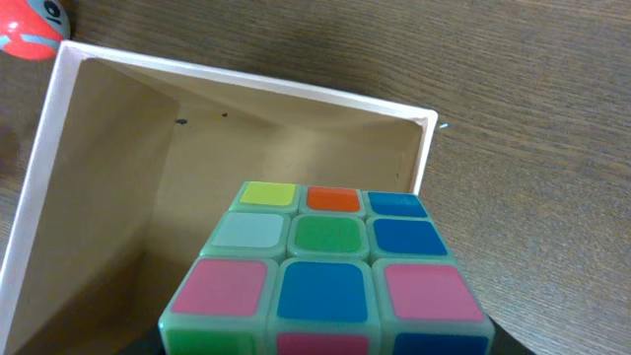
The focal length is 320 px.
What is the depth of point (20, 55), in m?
0.26
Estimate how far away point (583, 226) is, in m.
0.21
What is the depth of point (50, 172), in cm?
16.9
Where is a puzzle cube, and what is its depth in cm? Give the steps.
Position in the image: (211, 324)
Edge pixels: (167, 304), (268, 308)
Size in pixels = √((268 - 167)² + (308 - 304)²) = 101 px
Real size ≈ 1.9 cm
Distance from the camera = focal length · real size / size in pixels = 320 · 1.9 / 101 = 6.0 cm
